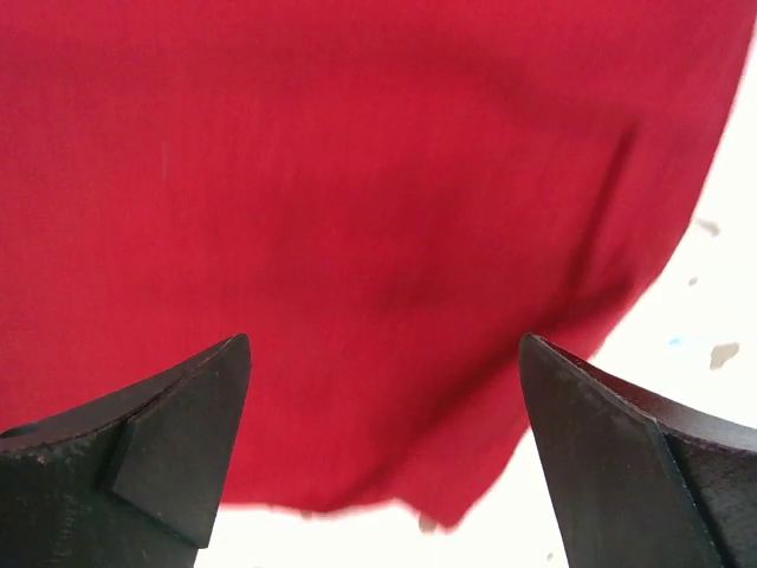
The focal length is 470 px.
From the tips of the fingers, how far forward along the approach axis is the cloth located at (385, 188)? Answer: Roughly 3.5 in.
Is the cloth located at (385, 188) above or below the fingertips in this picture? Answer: Above.
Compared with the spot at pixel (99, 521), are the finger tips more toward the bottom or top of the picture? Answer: Top.
